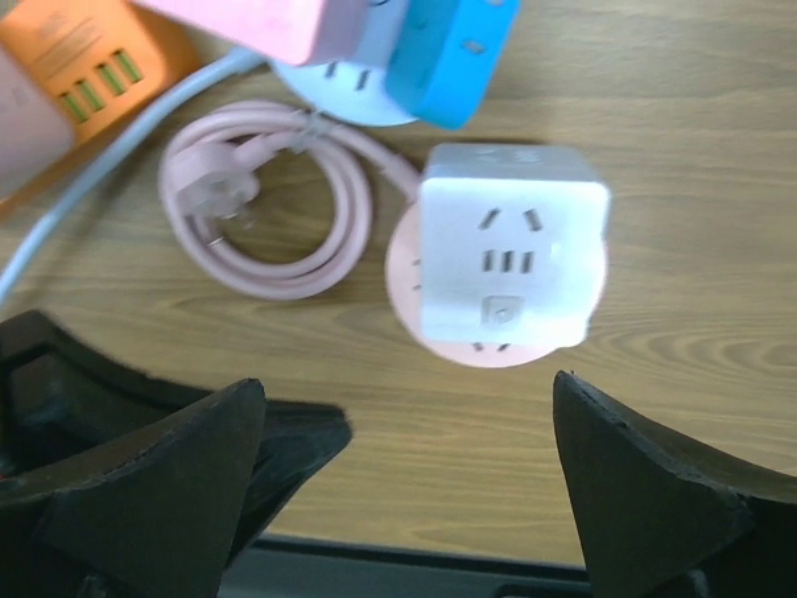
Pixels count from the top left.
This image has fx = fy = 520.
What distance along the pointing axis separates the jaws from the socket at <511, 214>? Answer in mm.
51 mm.
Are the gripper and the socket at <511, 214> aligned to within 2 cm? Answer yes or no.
no
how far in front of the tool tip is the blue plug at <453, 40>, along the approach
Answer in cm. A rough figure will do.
7 cm in the pointing direction.
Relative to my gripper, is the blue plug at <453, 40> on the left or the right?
The blue plug at <453, 40>? right.
